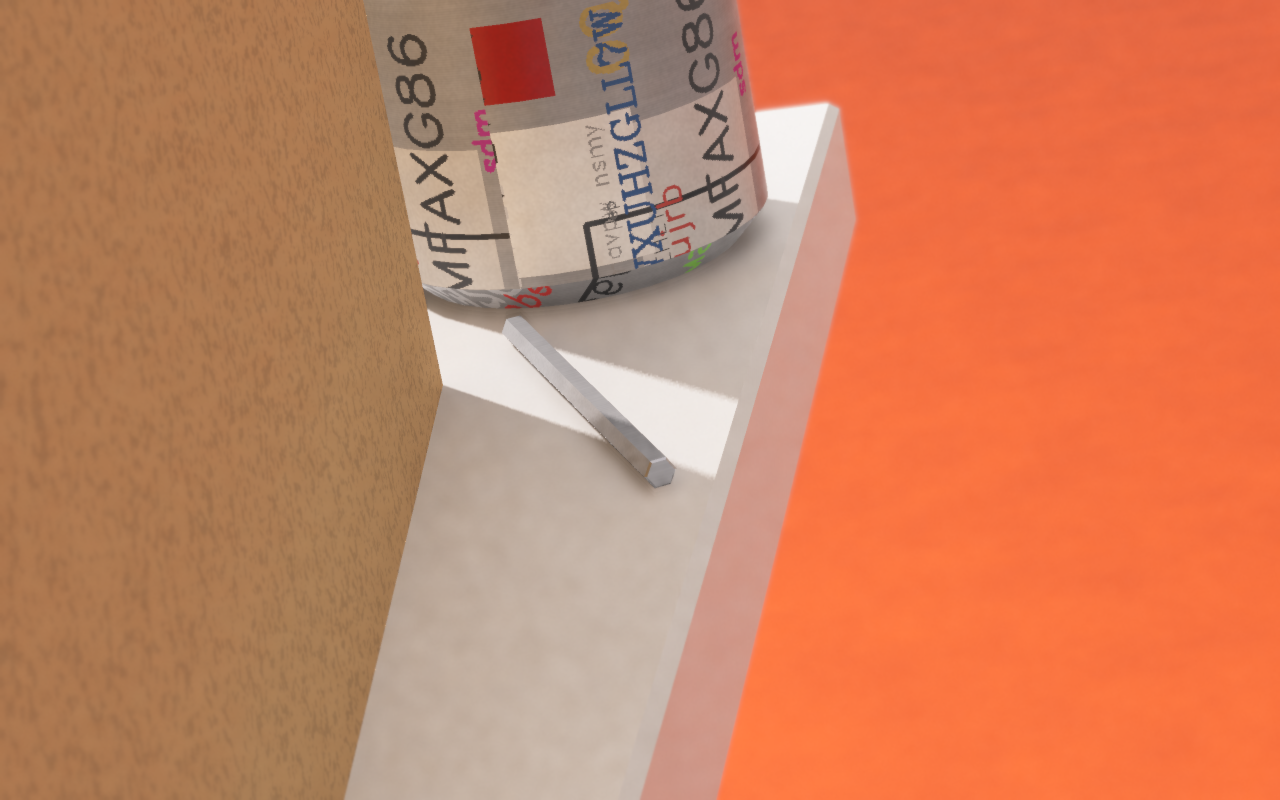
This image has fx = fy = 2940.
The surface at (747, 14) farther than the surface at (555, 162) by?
289.7 cm
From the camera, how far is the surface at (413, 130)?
54.0 cm
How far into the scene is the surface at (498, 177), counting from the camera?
53.4 cm
